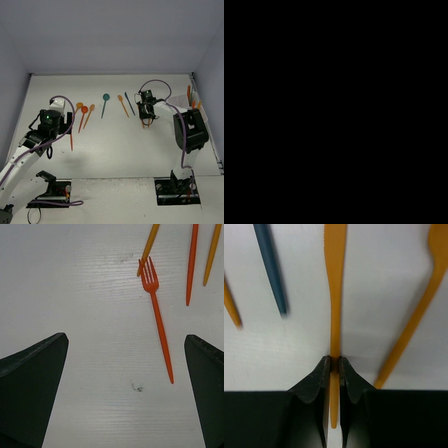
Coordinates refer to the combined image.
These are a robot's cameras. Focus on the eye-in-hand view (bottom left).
What side-to-side motion aligns the claw with the red-orange fork at <156, 315>? (Unit: cm) Round it.
right: 4 cm
Tell me how far the end effector's fingertips are from the orange fork at <151, 287>. (Unit: cm) Round it.
~18 cm
How far apart are the fingertips and the red spoon at <195, 229>? (Unit: cm) Round it.
~23 cm
Distance of the red-orange fork at <156, 315> from the lens? (Unit: cm) Round it.
~31 cm
